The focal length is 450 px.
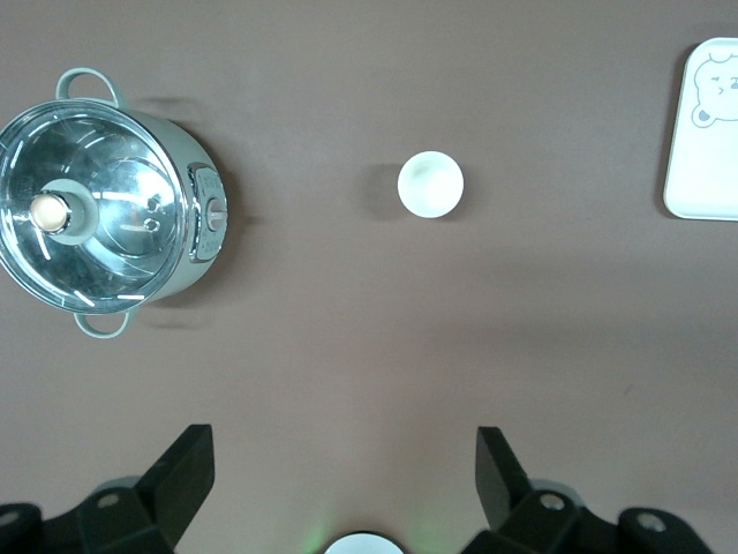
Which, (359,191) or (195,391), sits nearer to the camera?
(359,191)

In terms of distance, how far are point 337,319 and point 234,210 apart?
21.1 centimetres

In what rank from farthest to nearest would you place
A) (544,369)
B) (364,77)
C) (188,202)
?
(544,369), (364,77), (188,202)

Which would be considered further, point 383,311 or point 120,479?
point 120,479

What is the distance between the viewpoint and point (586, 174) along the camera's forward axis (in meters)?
0.594

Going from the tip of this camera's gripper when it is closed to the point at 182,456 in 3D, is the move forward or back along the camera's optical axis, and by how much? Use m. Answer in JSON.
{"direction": "back", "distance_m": 0.036}

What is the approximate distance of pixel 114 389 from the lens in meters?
0.686

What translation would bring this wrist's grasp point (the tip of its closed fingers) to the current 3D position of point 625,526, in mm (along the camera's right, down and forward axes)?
(64, -10, -69)

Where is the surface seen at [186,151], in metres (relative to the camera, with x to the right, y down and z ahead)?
(-0.222, -0.155, 0.530)

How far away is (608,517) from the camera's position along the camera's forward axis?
68.3 centimetres

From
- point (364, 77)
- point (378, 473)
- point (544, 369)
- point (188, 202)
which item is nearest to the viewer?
point (188, 202)

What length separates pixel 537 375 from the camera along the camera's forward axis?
0.648m

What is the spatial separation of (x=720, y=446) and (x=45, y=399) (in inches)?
40.47

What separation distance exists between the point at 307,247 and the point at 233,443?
1.085 ft

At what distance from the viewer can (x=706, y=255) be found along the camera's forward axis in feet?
1.985

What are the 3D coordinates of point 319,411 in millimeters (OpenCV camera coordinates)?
(-80, 196, 675)

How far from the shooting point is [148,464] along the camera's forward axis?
70.7 cm

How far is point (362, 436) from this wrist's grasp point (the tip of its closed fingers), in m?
0.543

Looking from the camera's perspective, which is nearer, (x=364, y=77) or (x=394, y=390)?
(x=364, y=77)

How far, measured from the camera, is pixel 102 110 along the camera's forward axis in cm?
48.1

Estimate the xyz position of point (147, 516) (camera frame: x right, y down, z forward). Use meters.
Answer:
(-0.054, 0.056, 0.106)

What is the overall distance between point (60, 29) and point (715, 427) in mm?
1073

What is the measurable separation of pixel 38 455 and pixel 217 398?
0.319m

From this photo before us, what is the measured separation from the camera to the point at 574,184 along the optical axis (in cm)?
59.7

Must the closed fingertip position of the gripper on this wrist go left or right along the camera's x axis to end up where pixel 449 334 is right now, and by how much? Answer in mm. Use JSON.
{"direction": "right", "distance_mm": 120}

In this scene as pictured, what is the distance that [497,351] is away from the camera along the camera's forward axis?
25.35 inches

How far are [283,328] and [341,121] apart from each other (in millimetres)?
302
